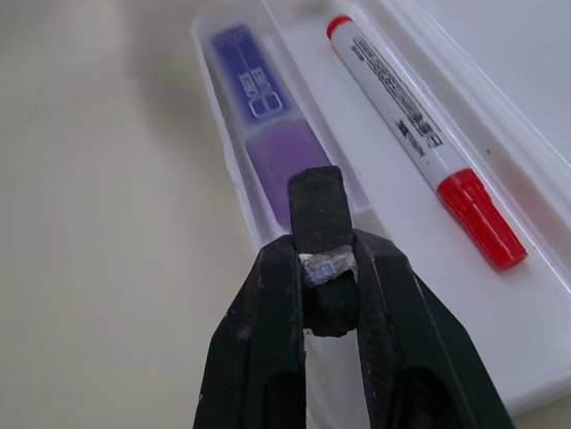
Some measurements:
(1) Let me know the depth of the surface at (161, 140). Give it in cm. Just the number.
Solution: 18.4
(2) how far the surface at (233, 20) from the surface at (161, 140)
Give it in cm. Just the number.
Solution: 8.3
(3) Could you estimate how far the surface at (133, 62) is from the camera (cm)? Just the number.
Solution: 21.5
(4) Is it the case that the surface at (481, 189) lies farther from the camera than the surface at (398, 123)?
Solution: Nope.
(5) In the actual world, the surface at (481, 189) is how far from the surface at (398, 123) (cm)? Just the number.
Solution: 4.3
